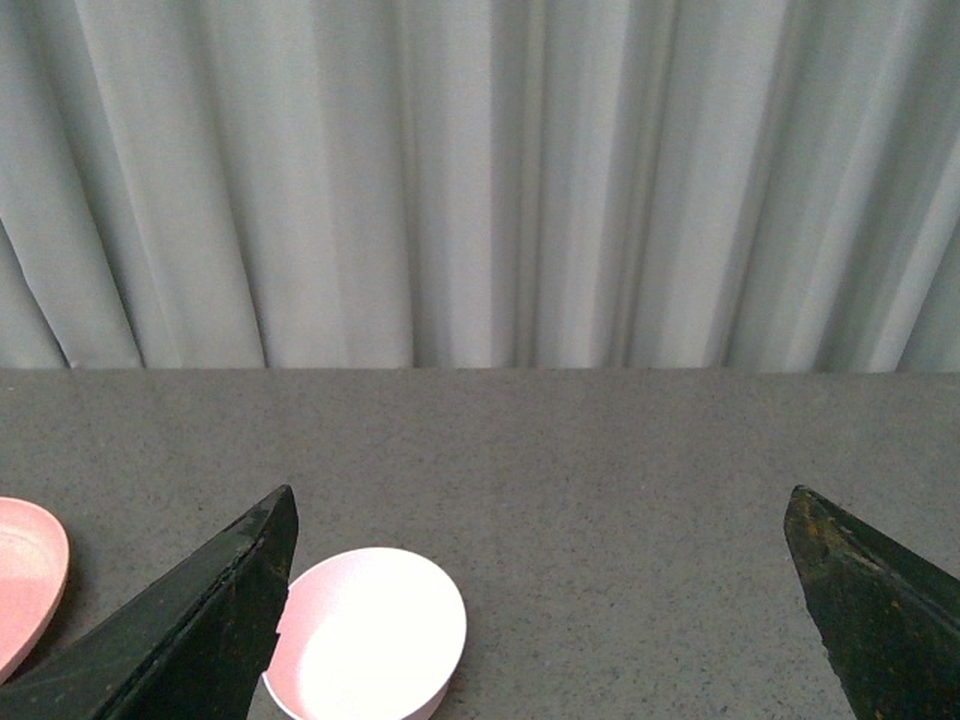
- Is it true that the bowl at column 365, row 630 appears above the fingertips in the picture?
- no
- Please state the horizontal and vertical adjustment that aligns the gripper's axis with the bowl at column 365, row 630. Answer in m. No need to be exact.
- left: 0.09 metres, down: 0.29 metres
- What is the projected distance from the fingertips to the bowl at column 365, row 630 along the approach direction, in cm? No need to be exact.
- 18 centimetres
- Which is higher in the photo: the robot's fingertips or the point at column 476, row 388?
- the point at column 476, row 388
